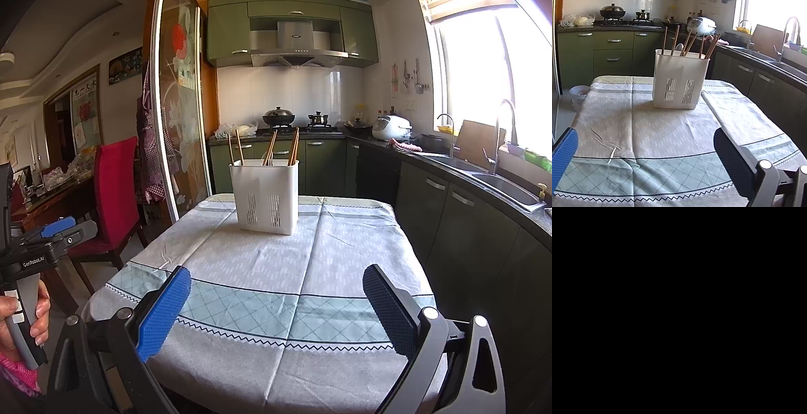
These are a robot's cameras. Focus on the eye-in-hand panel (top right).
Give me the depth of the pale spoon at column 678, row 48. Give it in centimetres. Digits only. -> 46.0
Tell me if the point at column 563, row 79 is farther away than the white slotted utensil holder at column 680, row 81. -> Yep
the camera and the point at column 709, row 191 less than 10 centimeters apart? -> Nope
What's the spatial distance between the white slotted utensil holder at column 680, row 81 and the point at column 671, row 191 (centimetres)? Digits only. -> 28.4
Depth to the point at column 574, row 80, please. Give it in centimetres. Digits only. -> 161.0
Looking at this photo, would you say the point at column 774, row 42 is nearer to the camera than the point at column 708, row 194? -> Nope
